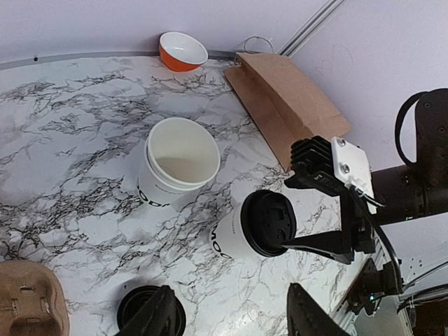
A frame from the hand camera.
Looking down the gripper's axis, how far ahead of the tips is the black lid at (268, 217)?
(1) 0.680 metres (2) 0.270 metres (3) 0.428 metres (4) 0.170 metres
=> (4) 0.170 metres
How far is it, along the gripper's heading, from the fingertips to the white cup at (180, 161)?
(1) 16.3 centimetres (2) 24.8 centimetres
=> (2) 24.8 centimetres
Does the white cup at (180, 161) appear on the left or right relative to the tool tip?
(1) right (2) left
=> (2) left
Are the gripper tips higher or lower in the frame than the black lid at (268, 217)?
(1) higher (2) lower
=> (2) lower
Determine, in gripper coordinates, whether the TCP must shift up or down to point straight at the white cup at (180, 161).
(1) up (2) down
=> (2) down
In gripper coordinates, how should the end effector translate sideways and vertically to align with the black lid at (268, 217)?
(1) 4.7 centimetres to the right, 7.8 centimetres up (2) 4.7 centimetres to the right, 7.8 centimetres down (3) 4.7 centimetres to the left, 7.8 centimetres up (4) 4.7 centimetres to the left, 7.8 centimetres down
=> (2) 4.7 centimetres to the right, 7.8 centimetres down
